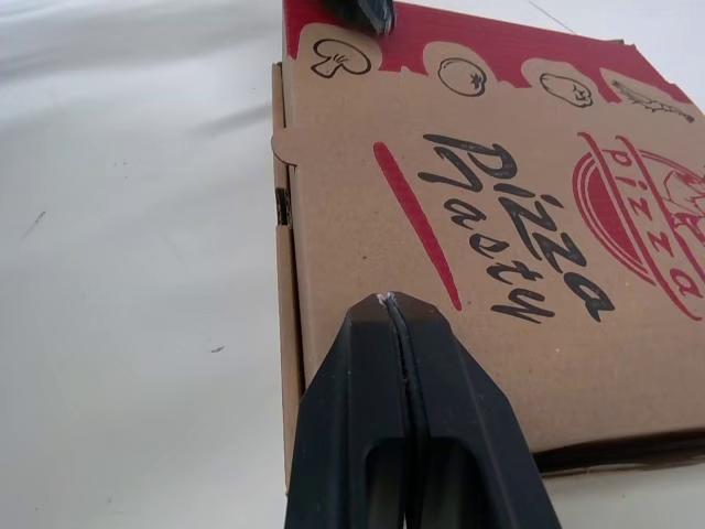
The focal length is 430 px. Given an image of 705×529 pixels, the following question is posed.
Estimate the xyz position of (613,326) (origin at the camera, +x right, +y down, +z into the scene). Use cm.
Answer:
(6.8, 1.6, 11.2)

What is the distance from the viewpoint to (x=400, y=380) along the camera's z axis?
6.6 centimetres

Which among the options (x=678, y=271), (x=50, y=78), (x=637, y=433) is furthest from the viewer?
(x=50, y=78)

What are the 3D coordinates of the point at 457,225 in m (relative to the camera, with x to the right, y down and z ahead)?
(0.030, -0.012, 0.122)

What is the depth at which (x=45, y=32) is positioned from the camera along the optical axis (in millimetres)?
317

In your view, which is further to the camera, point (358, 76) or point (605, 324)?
point (358, 76)

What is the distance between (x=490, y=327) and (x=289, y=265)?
5.6 cm

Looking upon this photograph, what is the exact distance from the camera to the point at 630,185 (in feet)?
0.474

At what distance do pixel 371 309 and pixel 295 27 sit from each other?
121 mm

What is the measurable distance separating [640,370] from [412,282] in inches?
2.39

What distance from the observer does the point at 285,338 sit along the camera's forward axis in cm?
11.9

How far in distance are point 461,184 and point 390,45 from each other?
6.8cm

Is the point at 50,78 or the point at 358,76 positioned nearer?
the point at 358,76

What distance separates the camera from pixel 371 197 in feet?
0.406

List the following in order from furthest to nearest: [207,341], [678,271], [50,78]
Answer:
[50,78]
[207,341]
[678,271]

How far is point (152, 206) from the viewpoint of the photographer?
0.220 m

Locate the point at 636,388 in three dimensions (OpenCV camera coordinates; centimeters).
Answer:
(6.9, 2.9, 10.3)

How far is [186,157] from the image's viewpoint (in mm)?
238

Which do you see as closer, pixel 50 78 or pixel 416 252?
pixel 416 252

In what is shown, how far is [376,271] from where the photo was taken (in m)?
0.111

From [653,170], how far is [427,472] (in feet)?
0.479

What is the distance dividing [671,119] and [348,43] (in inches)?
5.14

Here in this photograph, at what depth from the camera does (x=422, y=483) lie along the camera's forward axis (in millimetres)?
62
